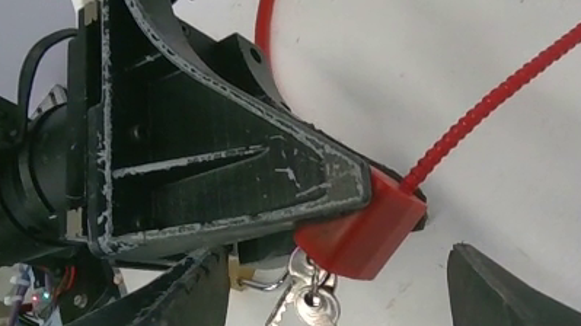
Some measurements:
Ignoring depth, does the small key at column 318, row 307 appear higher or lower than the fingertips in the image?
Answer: The small key at column 318, row 307 is lower in the image.
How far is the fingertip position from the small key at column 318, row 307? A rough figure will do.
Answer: 3 centimetres in a straight line.
